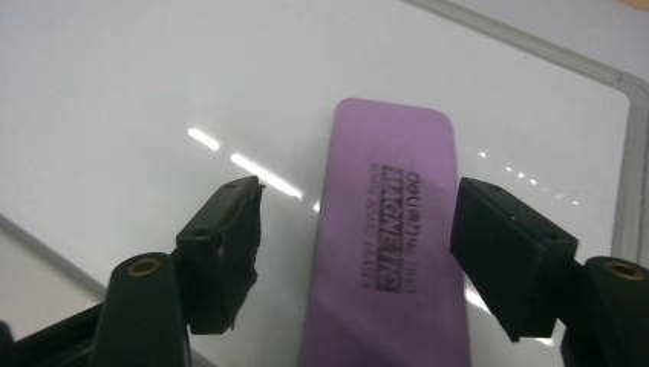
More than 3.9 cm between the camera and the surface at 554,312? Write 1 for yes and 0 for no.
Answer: 1
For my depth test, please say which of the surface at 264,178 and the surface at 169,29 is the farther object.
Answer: Between the surface at 264,178 and the surface at 169,29, the one lying at greater depth is the surface at 169,29.
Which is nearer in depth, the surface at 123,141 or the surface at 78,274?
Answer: Between the surface at 123,141 and the surface at 78,274, the one that comes first in depth is the surface at 78,274.
